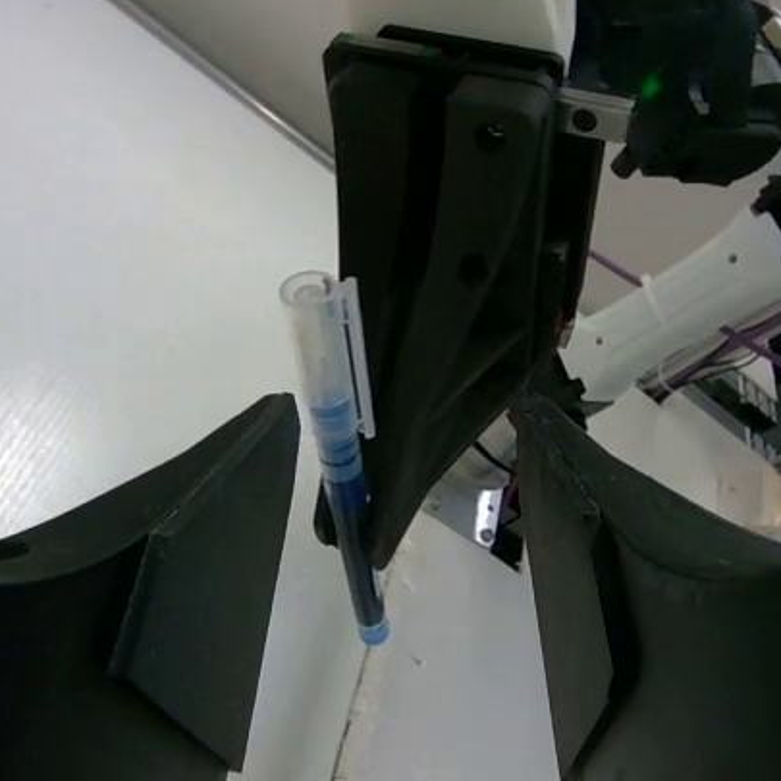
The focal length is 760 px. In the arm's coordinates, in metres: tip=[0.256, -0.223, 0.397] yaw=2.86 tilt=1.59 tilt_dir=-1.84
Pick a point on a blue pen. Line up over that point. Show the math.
Blue pen: pixel (321, 307)
Spot straight below the gripper: (8, 769)
Error right in the image ≈ -0.023 m (as if seen from straight overhead; perspective puts the point's pixel right of the landing spot)
Error up in the image ≈ 0.009 m
Image right, in the arm's axes = (cos(yaw), sin(yaw)) = (cos(2.86), sin(2.86)) = (-0.961, 0.278)
Image up, in the arm's axes = (-sin(yaw), cos(yaw)) = (-0.278, -0.961)
Move = error right * image right + error up * image up = -0.023 * (-0.961, 0.278) + 0.009 * (-0.278, -0.961) = (0.020, -0.015) m
Goal = tip + move = (0.256, -0.223) + (0.020, -0.015) = (0.276, -0.238) m
Length of the move = sqrt(0.020^2 + (-0.015)^2) = 0.025 m
Lined up already (within 0.02 m)? 0.025 >= 0.02, so no
